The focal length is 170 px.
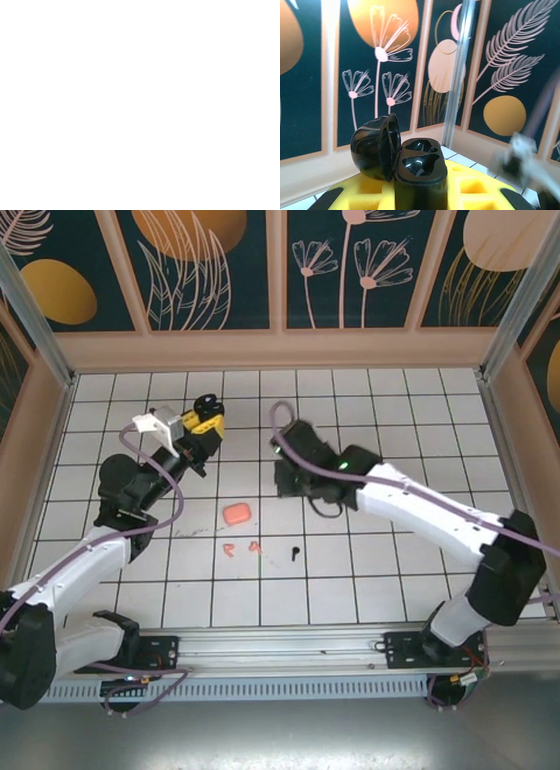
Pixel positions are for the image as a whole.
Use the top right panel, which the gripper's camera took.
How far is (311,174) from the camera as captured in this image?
49.7cm

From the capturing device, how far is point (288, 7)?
379 mm

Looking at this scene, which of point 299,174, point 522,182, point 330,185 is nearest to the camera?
point 522,182

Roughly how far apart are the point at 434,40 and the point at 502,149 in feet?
1.858

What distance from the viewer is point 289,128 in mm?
434

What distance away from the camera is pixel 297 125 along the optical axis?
44.4cm

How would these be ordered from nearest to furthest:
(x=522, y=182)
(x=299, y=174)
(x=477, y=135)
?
(x=522, y=182) < (x=299, y=174) < (x=477, y=135)

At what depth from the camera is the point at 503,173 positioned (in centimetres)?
17.6

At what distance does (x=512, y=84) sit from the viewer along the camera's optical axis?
0.720 meters

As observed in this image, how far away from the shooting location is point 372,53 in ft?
1.788

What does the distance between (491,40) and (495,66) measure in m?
0.116

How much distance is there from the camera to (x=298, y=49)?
40.9cm

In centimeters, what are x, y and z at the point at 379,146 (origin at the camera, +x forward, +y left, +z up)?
(6.3, 1.5, -1.5)

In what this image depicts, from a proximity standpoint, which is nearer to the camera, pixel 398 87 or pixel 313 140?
pixel 313 140

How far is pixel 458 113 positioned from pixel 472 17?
1.549 ft

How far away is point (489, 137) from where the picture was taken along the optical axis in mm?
804

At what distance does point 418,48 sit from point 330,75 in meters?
0.344

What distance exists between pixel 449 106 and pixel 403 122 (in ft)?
1.001

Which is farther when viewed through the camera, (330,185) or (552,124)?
(552,124)

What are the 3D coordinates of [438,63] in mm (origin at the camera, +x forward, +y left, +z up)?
(782, -86, 191)

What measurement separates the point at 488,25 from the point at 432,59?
0.985 ft

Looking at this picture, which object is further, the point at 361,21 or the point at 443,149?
the point at 443,149

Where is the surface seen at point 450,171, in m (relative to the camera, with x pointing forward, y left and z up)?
(0.075, -0.014, -0.029)
